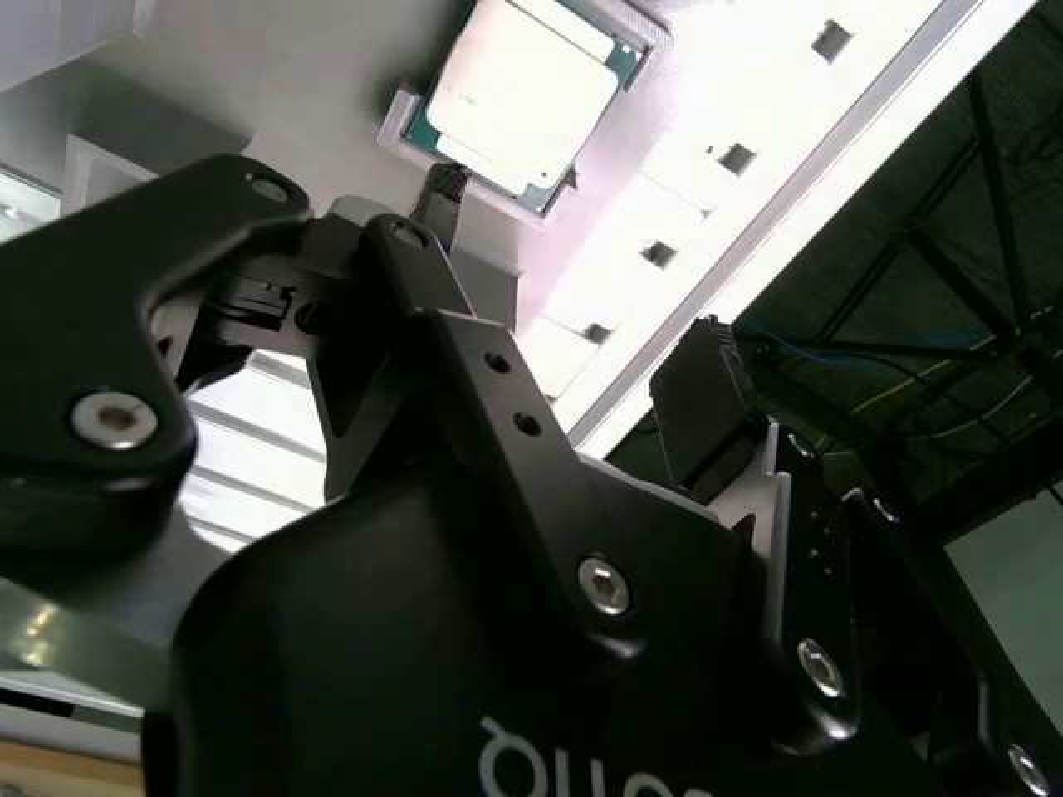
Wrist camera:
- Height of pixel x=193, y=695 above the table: 178 mm
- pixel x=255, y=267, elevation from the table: 117 mm
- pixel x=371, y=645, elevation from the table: 172 mm
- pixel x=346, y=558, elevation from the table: 163 mm
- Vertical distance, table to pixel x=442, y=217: 78 mm
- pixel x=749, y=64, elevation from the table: 0 mm
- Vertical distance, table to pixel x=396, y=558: 162 mm
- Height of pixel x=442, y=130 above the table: 16 mm
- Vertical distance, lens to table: 201 mm
